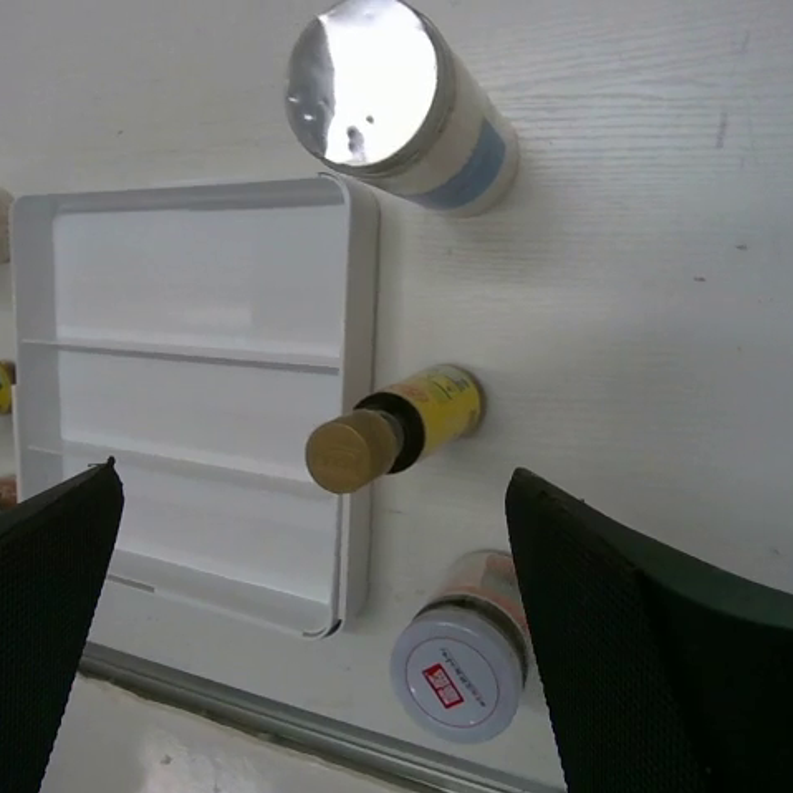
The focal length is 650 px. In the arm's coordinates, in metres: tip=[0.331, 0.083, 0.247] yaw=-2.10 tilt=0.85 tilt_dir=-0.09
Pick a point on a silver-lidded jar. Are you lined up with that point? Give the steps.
Silver-lidded jar: pixel (389, 108)
Where the gripper would land, going straight down: (510, 385)
Error right in the image ≈ -0.016 m
Error up in the image ≈ 0.107 m
Image right, in the arm's axes = (cos(yaw), sin(yaw)) = (cos(-2.10), sin(-2.10)) = (-0.505, -0.863)
Image up, in the arm's axes = (-sin(yaw), cos(yaw)) = (0.863, -0.505)
Move = error right · image right + error up · image up = -0.016 · (-0.505, -0.863) + 0.107 · (0.863, -0.505) = (0.100, -0.040) m
Target = tip + move = (0.331, 0.083) + (0.100, -0.040) = (0.431, 0.043) m
Length of the move = √(0.100² + (-0.040)²) = 0.108 m
Lined up (within 0.02 m)? 0.108 ≥ 0.02, so no
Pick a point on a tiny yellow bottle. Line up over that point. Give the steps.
Tiny yellow bottle: pixel (411, 418)
Where the gripper would land, going straight down: (510, 385)
Error right in the image ≈ -0.021 m
Error up in the image ≈ -0.005 m
Image right, in the arm's axes = (cos(yaw), sin(yaw)) = (cos(-2.10), sin(-2.10)) = (-0.505, -0.863)
Image up, in the arm's axes = (-sin(yaw), cos(yaw)) = (0.863, -0.505)
Move = error right · image right + error up · image up = -0.021 · (-0.505, -0.863) + (-0.005) · (0.863, -0.505) = (0.006, 0.021) m
Target = tip + move = (0.331, 0.083) + (0.006, 0.021) = (0.337, 0.104) m
Length of the move = √(0.006² + 0.021²) = 0.022 m
Lined up already (within 0.02 m)? 0.022 ≥ 0.02, so no
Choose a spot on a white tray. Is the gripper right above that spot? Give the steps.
White tray: pixel (194, 322)
Where the gripper would land, going straight down: (510, 385)
Error right in the image ≈ -0.210 m
Error up in the image ≈ 0.032 m
Image right, in the arm's axes = (cos(yaw), sin(yaw)) = (cos(-2.10), sin(-2.10)) = (-0.505, -0.863)
Image up, in the arm's axes = (-sin(yaw), cos(yaw)) = (0.863, -0.505)
Move = error right · image right + error up · image up = -0.210 · (-0.505, -0.863) + 0.032 · (0.863, -0.505) = (0.134, 0.165) m
Target = tip + move = (0.331, 0.083) + (0.134, 0.165) = (0.465, 0.248) m
Length of the move = √(0.134² + 0.165²) = 0.213 m
Lined up (within 0.02 m)? 0.213 ≥ 0.02, so no
